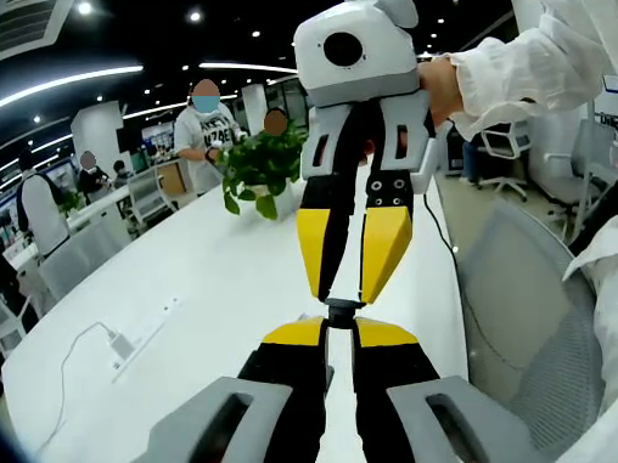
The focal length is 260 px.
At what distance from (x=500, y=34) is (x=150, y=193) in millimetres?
5913

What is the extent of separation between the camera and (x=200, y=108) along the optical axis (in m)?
1.513

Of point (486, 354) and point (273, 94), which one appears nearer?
point (486, 354)

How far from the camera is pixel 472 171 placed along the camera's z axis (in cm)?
233.6

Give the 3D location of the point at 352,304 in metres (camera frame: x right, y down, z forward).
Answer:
(0.020, 0.036, 0.120)

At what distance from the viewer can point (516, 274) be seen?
0.276 m

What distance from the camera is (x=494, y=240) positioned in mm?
345

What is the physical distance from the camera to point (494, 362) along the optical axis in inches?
9.77

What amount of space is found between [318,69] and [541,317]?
1.145 ft

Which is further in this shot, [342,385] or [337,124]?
[342,385]

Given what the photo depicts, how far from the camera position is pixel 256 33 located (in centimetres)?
403.8

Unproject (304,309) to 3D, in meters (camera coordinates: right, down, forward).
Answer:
(-0.010, 0.144, 0.461)

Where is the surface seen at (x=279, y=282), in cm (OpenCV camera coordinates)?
(-6.5, 11.1, 55.0)

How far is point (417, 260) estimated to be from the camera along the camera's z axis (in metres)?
0.505

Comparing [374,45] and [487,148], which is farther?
[487,148]

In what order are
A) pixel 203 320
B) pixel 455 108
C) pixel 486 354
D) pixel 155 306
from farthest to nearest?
pixel 155 306 > pixel 203 320 > pixel 486 354 > pixel 455 108

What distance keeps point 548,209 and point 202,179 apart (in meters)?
2.846

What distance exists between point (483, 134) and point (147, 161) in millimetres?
4701

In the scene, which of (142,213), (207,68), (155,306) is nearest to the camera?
(155,306)

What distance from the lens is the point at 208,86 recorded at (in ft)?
4.995

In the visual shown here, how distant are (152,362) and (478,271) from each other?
62.2cm

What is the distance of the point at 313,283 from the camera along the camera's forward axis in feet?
0.425

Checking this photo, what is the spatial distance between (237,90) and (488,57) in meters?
7.242
